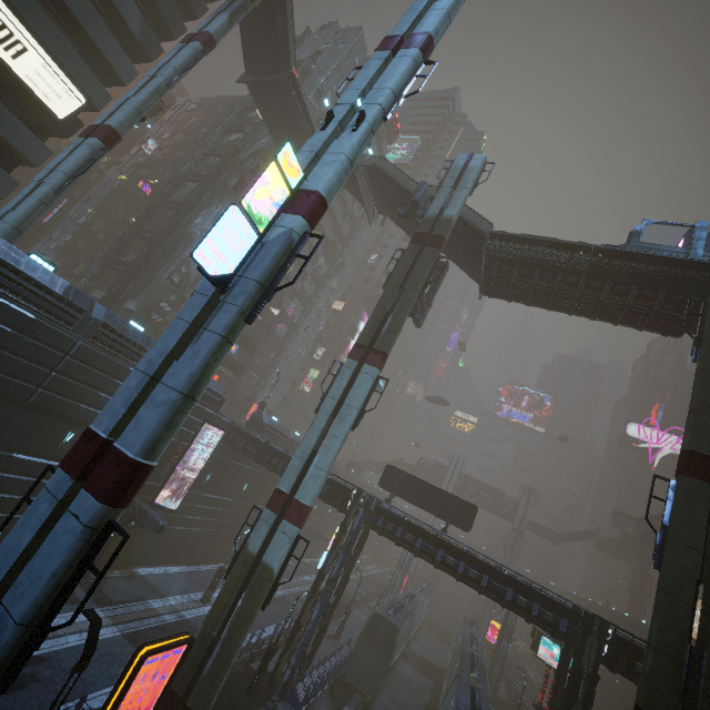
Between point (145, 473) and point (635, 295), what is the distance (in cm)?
2485

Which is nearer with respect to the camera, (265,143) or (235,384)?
(265,143)

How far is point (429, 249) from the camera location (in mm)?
22828

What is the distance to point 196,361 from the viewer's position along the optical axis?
9.23m

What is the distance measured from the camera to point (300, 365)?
193ft

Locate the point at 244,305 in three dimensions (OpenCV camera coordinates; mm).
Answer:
(-3049, -1363, 9805)

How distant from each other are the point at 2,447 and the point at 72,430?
2762mm

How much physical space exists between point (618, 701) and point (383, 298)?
177 feet

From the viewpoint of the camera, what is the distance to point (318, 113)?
141ft

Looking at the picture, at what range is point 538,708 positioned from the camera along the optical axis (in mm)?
24875

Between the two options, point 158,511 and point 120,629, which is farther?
point 158,511

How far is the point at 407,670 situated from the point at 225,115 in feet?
214

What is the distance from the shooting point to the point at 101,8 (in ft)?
81.3

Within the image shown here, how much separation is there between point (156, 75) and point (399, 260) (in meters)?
17.7

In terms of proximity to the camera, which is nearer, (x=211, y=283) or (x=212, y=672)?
(x=211, y=283)

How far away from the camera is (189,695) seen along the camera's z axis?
49.4 ft

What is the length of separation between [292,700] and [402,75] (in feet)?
103

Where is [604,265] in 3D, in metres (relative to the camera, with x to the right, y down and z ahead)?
(14.59, -5.23, 20.80)

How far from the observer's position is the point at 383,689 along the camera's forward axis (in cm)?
2978

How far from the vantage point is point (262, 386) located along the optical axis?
4809 cm

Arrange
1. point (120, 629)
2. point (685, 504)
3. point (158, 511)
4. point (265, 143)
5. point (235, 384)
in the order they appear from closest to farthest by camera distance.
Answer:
1. point (685, 504)
2. point (120, 629)
3. point (158, 511)
4. point (265, 143)
5. point (235, 384)

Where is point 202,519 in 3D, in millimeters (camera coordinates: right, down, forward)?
(-12897, 13929, 30016)

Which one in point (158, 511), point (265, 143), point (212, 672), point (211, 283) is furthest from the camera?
point (265, 143)
